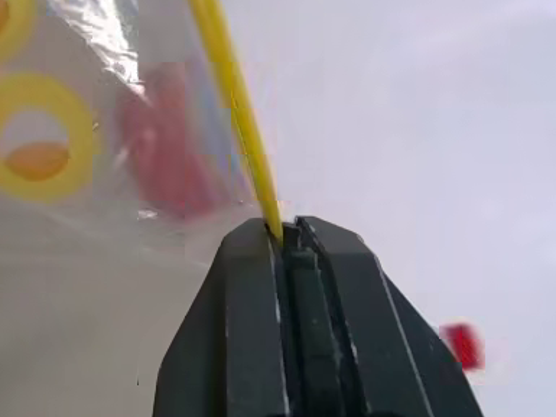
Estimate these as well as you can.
depth reading for point x=315, y=334 (centimetres): 7.0
point x=394, y=306 depth estimate (centimetres): 7.2
point x=194, y=398 distance from viewpoint (centimetres): 6.2
